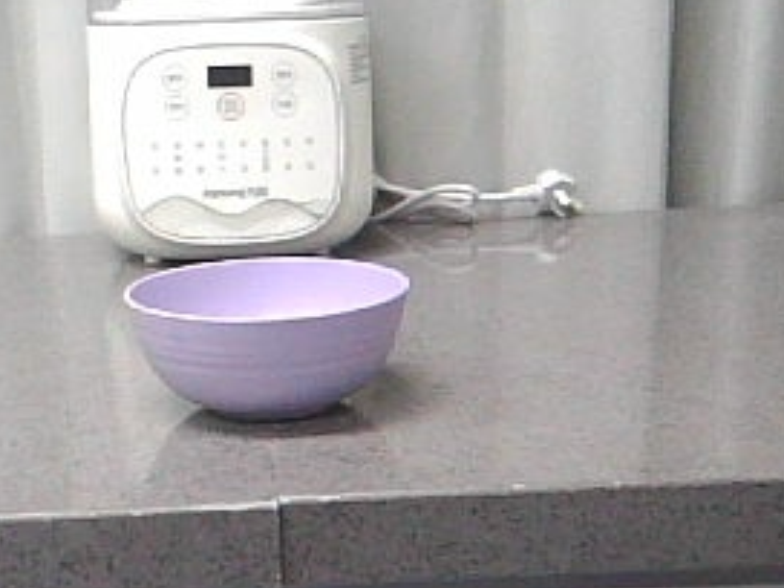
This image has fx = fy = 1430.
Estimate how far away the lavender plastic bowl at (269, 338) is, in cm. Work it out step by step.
Actual span ≈ 11.4 cm
Opposite edges: (139, 338), (393, 338)
Span in pixels = 393 − 139 = 254 px
Distance from the camera = focal length × actual span ÷ span in pixels = 1430 × 11.4 ÷ 254 = 64.2 cm
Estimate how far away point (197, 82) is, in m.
0.950
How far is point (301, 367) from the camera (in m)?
0.621
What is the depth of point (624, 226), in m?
1.111
